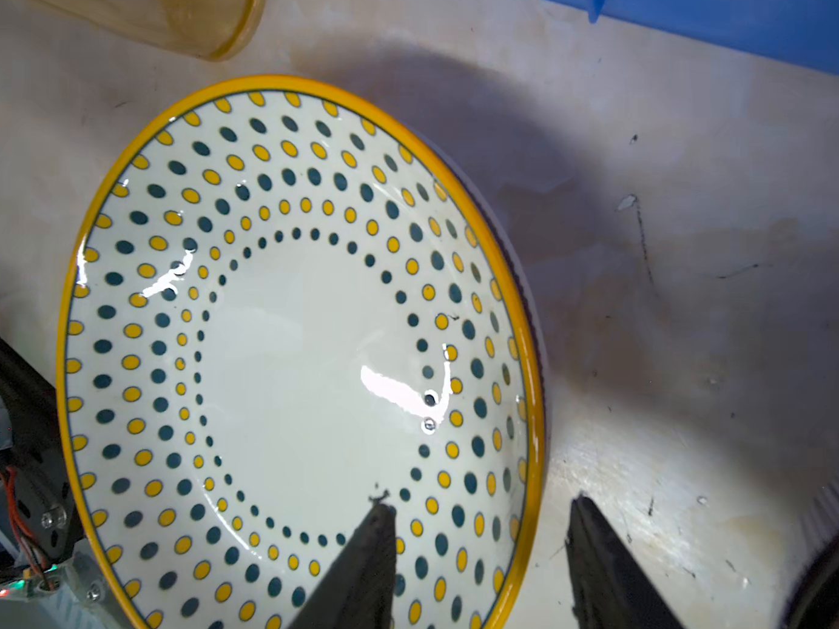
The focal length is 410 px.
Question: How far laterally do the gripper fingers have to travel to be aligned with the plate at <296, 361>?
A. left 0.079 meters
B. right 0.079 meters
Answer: A

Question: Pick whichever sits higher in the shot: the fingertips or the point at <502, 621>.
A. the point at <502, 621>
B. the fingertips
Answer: B

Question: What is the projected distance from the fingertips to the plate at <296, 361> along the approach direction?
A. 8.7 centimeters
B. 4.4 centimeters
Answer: A

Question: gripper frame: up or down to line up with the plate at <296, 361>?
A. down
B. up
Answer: A

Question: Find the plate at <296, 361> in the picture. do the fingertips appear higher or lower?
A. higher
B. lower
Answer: B

